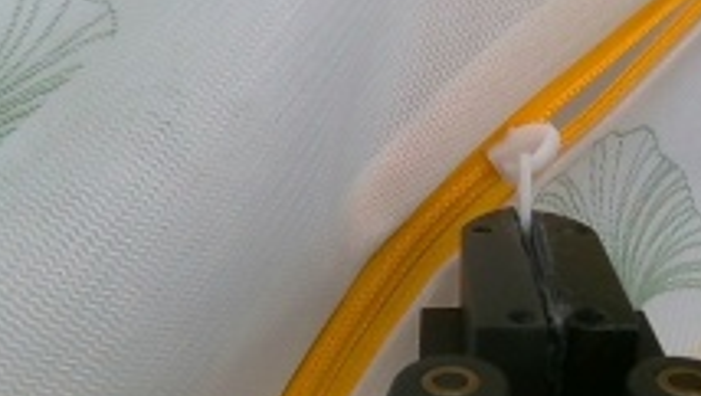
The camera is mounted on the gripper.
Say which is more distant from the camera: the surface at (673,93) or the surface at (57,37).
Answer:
That's the surface at (673,93).
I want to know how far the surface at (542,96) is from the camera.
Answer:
Approximately 0.133 m.
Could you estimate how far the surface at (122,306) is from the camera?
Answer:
Its depth is about 0.113 m.
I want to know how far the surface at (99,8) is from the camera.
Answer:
Looks like 0.125 m.
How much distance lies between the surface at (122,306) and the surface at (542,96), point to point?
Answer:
Straight line: 0.081 m.
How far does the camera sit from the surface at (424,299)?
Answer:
The surface at (424,299) sits about 0.118 m away.
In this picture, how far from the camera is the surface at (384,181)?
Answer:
Looks like 0.120 m.
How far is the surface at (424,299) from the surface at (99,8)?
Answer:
Somewhere around 0.071 m.
